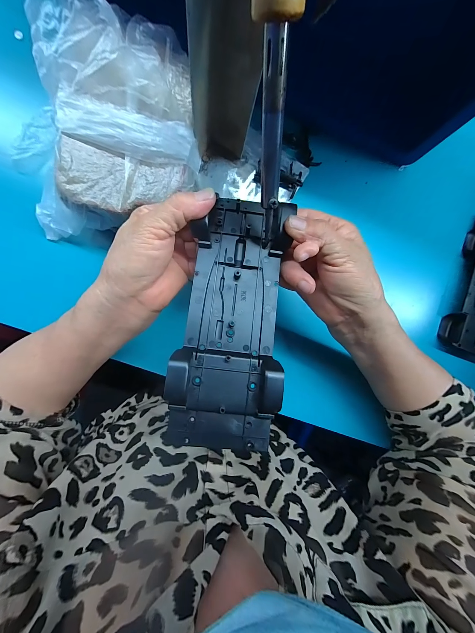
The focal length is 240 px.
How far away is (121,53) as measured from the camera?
19.0 centimetres

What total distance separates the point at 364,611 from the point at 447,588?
0.230 feet

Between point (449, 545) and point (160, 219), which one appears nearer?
point (160, 219)

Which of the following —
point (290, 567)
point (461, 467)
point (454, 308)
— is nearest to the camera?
point (290, 567)

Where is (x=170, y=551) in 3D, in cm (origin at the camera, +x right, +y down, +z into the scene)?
(-4.9, 17.1, 17.3)

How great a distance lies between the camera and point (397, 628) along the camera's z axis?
15.4 centimetres

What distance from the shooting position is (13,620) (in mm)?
135

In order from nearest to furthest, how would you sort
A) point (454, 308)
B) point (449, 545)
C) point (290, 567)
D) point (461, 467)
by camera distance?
point (290, 567) < point (449, 545) < point (461, 467) < point (454, 308)

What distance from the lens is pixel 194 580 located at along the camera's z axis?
0.146m

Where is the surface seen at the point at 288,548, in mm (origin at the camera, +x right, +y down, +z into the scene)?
(35, 161, 165)

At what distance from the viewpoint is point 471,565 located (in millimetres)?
180

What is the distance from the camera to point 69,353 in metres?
0.207

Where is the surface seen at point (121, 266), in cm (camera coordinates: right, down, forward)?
(-8.4, -3.6, 17.1)

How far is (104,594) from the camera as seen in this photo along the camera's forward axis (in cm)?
15.1

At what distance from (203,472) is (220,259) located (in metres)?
0.208

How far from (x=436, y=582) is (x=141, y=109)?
1.494 ft

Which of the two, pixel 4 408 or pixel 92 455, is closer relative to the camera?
pixel 4 408

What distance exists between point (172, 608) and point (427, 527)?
0.210 m

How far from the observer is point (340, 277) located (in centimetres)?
18.5

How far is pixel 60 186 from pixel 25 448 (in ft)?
0.783

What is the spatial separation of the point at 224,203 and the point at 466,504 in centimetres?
33.8

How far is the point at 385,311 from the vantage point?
20.1cm
